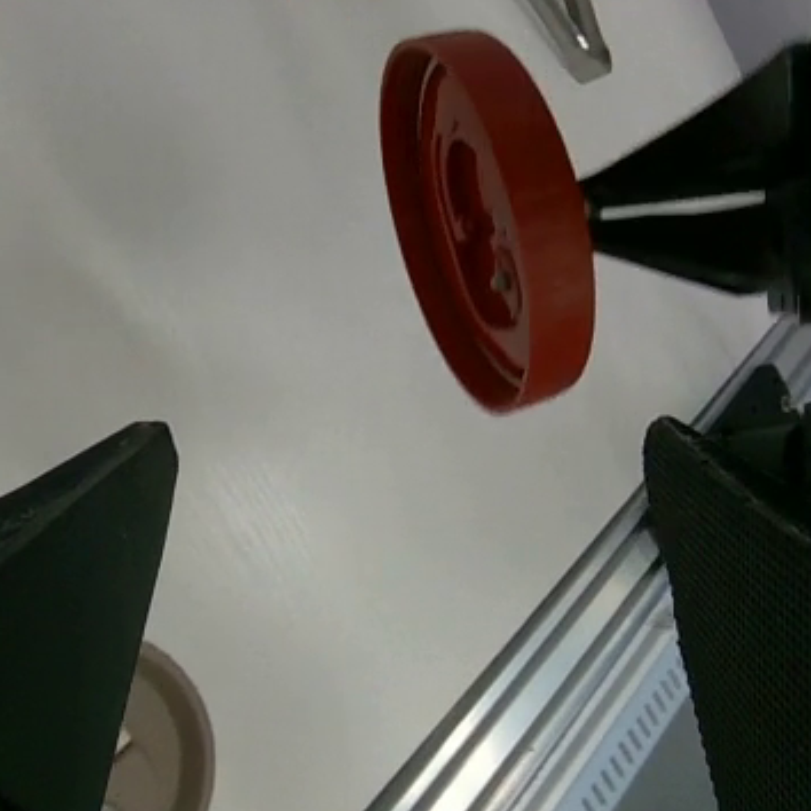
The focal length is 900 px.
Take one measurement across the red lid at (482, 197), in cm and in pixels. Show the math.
True span ≈ 10.5 cm
Edge pixels: (430, 38), (549, 397)
Span in pixels = √((549 − 430)² + (397 − 38)²) = 378 px
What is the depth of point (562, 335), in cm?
23.5
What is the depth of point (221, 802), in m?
0.42
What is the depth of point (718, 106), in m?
0.22
